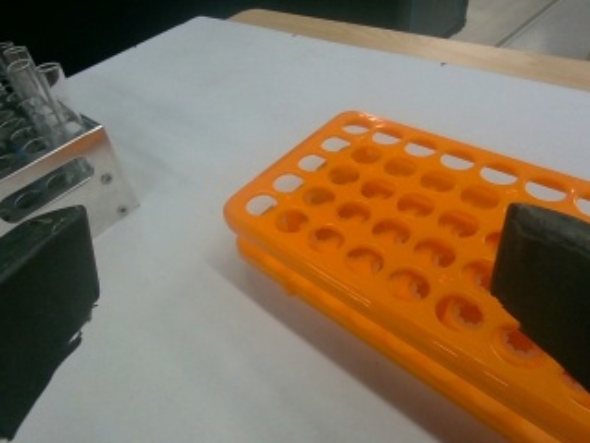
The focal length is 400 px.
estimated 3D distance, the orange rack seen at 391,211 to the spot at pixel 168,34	0.51 m
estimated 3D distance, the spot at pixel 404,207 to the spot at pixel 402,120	0.16 m
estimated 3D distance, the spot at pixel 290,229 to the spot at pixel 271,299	0.05 m
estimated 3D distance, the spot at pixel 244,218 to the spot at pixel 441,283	0.10 m
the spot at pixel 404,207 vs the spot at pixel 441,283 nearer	the spot at pixel 441,283
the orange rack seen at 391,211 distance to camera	0.21 m
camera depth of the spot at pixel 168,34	0.57 m
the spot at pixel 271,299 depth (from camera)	0.23 m
